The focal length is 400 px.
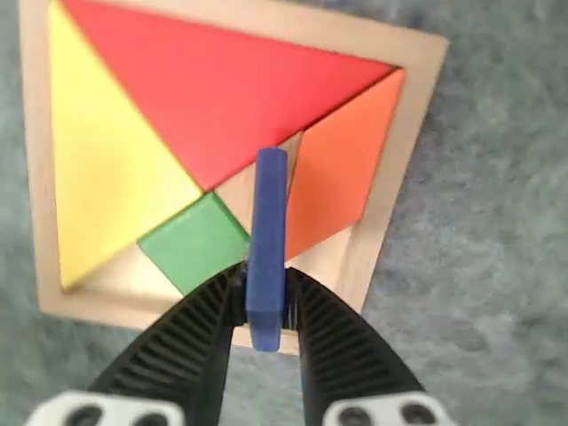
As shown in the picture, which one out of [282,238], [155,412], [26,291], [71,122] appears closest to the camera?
[155,412]

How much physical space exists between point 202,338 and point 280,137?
6.4cm

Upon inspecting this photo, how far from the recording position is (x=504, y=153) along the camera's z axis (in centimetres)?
13.2

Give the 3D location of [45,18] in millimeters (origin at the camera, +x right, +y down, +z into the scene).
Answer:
(-67, -55, 117)

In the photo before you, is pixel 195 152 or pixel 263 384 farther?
pixel 263 384

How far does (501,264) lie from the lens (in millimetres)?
148

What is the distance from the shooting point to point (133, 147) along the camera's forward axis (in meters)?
0.130

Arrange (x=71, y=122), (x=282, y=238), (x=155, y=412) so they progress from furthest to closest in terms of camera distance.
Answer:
(x=71, y=122), (x=282, y=238), (x=155, y=412)

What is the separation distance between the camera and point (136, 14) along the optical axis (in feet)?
0.375

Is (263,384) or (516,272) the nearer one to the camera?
(516,272)

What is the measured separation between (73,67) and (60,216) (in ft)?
0.170

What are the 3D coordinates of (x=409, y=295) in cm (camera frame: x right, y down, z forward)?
(5.0, 3.4, 15.6)

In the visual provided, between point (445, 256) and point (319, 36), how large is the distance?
89mm

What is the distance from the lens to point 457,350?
0.164 m

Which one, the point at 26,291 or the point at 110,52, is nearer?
the point at 110,52

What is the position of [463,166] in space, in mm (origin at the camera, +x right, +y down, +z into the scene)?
(61, -14, 134)

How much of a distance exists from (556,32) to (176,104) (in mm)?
114

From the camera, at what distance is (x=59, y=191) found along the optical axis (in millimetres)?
138

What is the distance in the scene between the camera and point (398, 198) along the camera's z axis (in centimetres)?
14.1

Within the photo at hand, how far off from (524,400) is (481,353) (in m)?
0.034

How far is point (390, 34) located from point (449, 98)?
3.0 cm

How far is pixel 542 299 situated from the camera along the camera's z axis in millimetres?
152

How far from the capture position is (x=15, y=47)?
0.128 m
